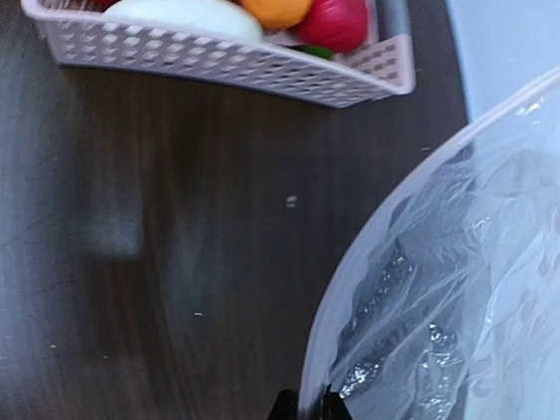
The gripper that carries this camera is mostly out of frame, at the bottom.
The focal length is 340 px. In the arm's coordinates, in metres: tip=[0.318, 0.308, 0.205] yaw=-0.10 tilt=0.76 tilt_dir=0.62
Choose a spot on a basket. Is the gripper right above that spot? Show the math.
Basket: at (389, 69)
Going straight down, the gripper lands at: (173, 312)
Error right in the picture ≈ 0.156 m
Error up in the picture ≈ 0.205 m
Picture right, in the arm's axes = (cos(yaw), sin(yaw)) = (cos(-0.10), sin(-0.10)) = (0.995, -0.100)
Picture up, in the arm's axes = (-sin(yaw), cos(yaw)) = (0.100, 0.995)
Move = error right × picture right + error up × picture up = 0.156 × (0.995, -0.100) + 0.205 × (0.100, 0.995) = (0.176, 0.188) m
Goal = tip + move = (0.318, 0.308) + (0.176, 0.188) = (0.494, 0.496) m
Length of the move = √(0.176² + 0.188²) = 0.258 m
Lined up (within 0.02 m)? 0.258 ≥ 0.02, so no
